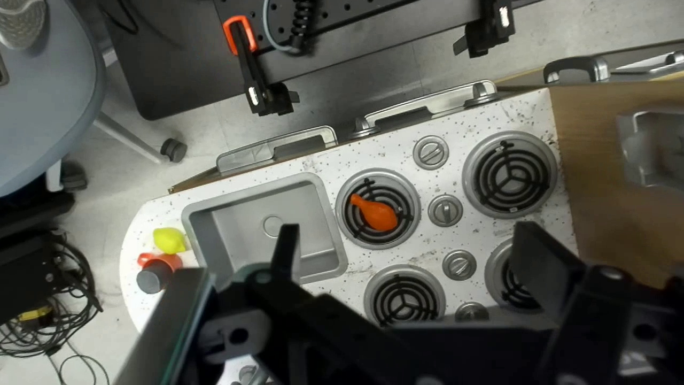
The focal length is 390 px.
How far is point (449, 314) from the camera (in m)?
0.655
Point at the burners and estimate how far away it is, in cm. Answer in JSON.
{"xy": [510, 174], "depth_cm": 58.8}
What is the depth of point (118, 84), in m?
1.184
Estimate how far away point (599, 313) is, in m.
0.093
